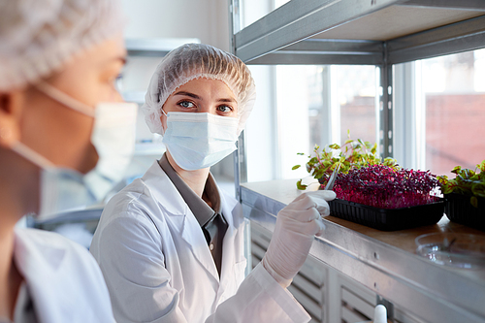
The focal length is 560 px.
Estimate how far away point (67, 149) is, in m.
0.714
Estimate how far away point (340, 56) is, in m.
1.257
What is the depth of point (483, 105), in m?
1.420
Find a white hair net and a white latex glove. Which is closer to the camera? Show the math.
White hair net: pixel (198, 69), depth ≈ 122.1 cm
White latex glove: pixel (296, 235), depth ≈ 99.4 cm
Compare the depths: 99.4 < 122.1
Closer: white latex glove
